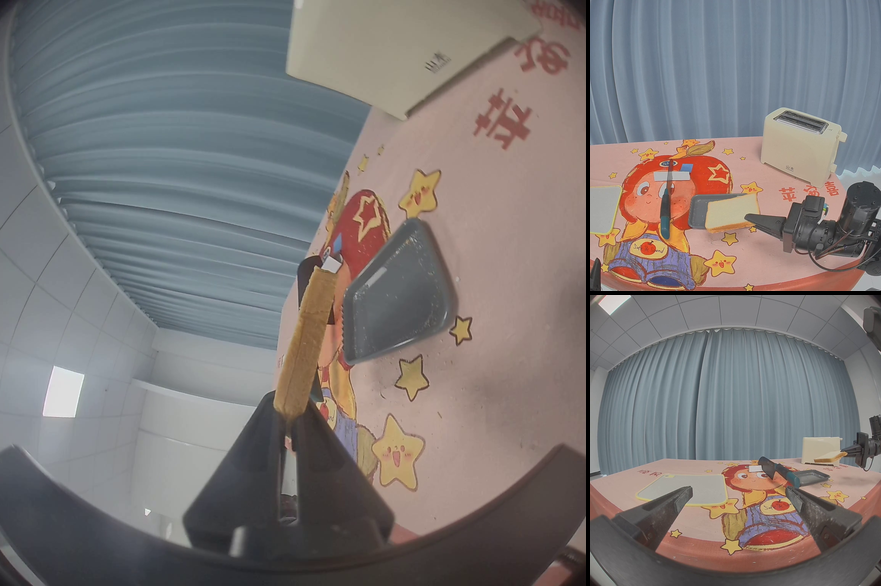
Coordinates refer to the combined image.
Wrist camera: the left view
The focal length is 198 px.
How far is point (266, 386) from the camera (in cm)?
366.2
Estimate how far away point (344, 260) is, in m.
0.328
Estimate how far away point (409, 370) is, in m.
0.143
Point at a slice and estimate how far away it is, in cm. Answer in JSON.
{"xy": [307, 342], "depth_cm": 8.4}
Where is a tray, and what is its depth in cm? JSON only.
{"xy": [398, 294], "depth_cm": 17.6}
